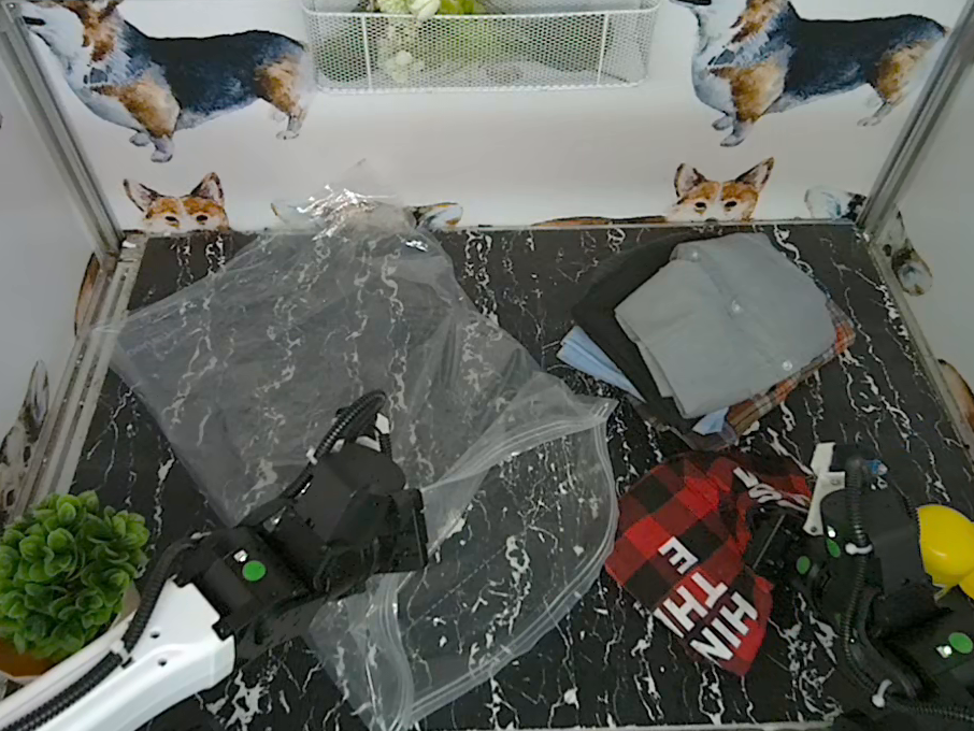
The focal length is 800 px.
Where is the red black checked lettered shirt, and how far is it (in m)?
(677, 543), 0.880 m
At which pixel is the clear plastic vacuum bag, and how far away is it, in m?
(257, 340), 1.116 m
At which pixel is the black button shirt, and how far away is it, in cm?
(588, 271), 119.6 cm
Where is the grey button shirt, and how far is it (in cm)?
(715, 324), 96.6 cm
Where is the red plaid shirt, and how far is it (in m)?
(744, 416), 1.012 m
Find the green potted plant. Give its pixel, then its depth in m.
(62, 575), 0.729 m
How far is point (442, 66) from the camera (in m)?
0.91
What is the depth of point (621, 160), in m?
1.19
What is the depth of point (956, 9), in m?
1.02
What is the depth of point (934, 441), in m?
1.00
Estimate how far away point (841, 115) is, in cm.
113.6
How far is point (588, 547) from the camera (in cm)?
91.2
